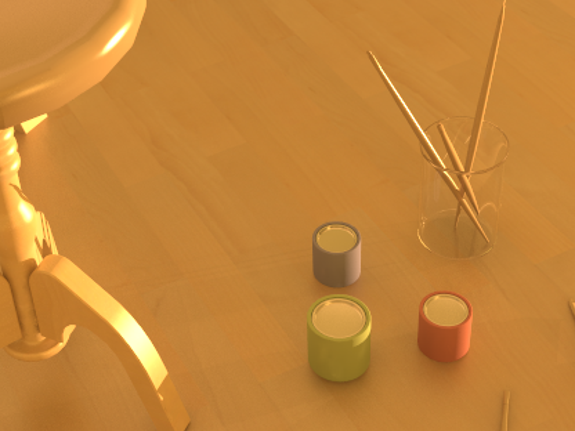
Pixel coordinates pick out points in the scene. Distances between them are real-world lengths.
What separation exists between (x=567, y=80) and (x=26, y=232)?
931 mm

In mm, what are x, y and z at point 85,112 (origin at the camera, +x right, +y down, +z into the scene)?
(-308, -157, 1844)

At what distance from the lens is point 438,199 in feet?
5.01

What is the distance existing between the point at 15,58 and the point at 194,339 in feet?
1.89

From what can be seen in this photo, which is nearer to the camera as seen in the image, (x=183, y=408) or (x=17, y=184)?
(x=17, y=184)

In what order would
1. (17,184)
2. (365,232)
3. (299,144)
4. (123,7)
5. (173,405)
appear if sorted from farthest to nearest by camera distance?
(299,144)
(365,232)
(173,405)
(17,184)
(123,7)

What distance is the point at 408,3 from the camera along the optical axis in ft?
6.66

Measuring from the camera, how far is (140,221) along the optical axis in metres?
1.66

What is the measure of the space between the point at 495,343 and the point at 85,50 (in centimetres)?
69

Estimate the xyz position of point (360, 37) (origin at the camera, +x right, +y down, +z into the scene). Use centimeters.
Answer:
(11, -28, 196)

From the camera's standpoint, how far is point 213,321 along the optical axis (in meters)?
1.53

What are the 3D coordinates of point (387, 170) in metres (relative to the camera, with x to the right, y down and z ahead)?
(0.14, -0.06, 1.73)

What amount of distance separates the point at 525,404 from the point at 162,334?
1.41ft

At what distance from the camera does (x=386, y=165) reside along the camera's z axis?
1.73 m

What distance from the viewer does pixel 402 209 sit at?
1.67 m

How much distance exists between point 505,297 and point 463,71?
0.47m

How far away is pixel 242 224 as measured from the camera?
5.42 feet

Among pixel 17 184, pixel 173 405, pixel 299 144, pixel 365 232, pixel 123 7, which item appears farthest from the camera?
pixel 299 144

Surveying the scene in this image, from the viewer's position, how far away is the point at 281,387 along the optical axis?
1.45 m

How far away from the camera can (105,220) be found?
1.67m

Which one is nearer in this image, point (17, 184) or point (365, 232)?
point (17, 184)

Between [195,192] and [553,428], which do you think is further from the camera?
[195,192]

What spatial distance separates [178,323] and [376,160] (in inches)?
15.7
